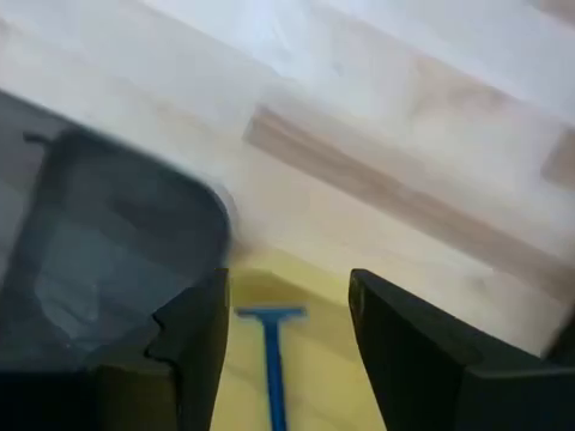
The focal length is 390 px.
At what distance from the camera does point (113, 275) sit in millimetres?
237

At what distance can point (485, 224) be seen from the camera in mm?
232

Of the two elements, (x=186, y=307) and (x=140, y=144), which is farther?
(x=140, y=144)

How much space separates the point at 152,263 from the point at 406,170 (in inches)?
6.38

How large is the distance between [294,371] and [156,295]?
0.327ft

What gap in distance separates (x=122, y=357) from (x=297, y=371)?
0.205 m

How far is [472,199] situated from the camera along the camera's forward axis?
0.756 feet

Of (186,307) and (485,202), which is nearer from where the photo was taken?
(186,307)

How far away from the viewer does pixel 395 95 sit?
22.2 centimetres

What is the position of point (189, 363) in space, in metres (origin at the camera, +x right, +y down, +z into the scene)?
(-0.017, 0.025, 0.065)

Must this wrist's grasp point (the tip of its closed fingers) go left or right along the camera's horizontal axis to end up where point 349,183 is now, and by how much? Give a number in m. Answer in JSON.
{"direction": "right", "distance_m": 0.034}

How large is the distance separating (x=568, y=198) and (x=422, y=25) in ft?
0.414

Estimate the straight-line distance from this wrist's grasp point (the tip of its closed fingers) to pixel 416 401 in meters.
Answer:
0.046

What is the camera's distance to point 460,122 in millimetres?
224

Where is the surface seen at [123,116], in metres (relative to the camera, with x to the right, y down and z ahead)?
(-0.098, -0.059, 0.224)

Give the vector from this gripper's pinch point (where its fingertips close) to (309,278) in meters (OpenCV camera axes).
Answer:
(0.012, 0.019, 0.127)

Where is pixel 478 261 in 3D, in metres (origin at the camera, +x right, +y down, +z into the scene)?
(0.110, 0.027, 0.236)

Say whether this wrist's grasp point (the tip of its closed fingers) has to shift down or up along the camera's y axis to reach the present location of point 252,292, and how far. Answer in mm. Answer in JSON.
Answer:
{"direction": "down", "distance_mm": 29}

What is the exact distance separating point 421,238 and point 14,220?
9.91 inches

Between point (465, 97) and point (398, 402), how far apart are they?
191 millimetres

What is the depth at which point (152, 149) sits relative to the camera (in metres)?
0.226

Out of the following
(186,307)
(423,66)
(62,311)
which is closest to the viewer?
(186,307)

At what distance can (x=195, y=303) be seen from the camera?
7.9cm

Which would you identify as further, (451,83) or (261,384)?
(261,384)

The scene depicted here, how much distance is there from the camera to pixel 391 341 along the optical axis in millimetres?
82

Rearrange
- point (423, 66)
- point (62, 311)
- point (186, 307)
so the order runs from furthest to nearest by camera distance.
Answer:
1. point (62, 311)
2. point (423, 66)
3. point (186, 307)

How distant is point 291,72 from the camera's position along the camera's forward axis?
0.723 ft
